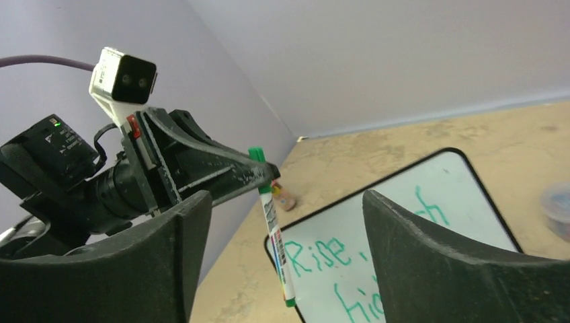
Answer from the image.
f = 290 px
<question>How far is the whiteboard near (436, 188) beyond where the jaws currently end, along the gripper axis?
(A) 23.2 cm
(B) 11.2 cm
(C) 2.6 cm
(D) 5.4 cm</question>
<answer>(B) 11.2 cm</answer>
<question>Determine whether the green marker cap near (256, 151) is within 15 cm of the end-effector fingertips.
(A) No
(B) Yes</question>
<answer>(B) Yes</answer>
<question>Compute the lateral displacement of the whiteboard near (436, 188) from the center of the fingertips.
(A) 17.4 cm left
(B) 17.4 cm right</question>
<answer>(B) 17.4 cm right</answer>
